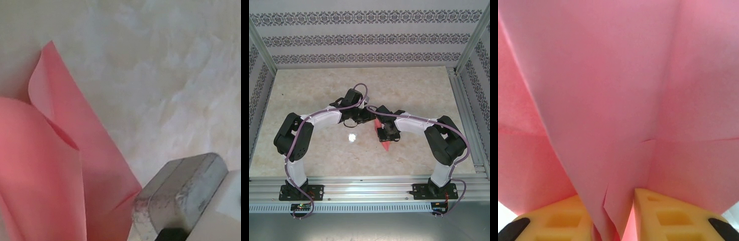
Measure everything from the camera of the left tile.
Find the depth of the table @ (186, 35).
27.6 centimeters, roughly.
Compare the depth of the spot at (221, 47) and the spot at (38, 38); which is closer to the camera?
That's the spot at (38, 38).
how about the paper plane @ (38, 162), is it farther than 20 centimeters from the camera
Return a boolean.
False
